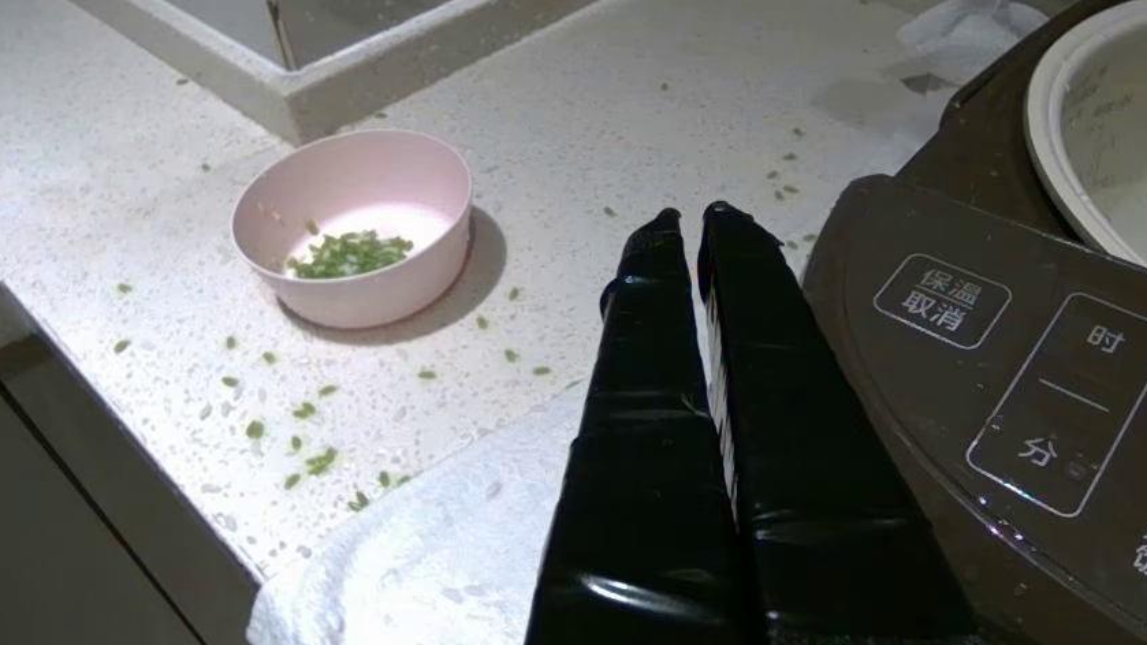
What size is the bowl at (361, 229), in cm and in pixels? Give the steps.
Actual size ~ 12.0 cm
Edge pixels: (233, 229), (468, 229)
Size in the image = 468 - 233 = 235 px
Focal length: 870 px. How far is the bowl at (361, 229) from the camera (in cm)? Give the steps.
Distance from the camera = focal length * actual size / size in the image = 870 * 12.0 / 235 = 44.4 cm
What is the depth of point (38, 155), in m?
0.545
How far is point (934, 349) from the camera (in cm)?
16.2
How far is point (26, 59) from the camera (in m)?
0.629
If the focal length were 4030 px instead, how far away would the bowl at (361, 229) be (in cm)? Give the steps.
Distance from the camera = focal length * actual size / size in the image = 4030 * 12.0 / 235 = 205.8 cm
